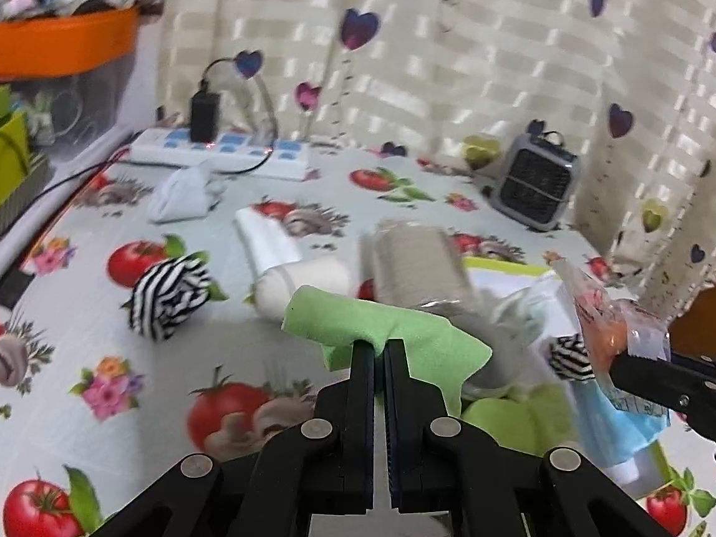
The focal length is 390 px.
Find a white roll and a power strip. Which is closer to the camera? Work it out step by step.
White roll: pixel (327, 274), depth ~ 30.7 cm
Power strip: pixel (171, 148), depth ~ 45.4 cm
Compare the depths: 30.7 < 45.4
Closer: white roll
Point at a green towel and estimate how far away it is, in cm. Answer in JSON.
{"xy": [444, 356], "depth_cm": 13.4}
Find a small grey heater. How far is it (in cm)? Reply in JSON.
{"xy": [537, 178], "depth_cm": 53.3}
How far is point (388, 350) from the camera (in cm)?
11.0
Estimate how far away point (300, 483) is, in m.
0.06
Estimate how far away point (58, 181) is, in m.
0.38
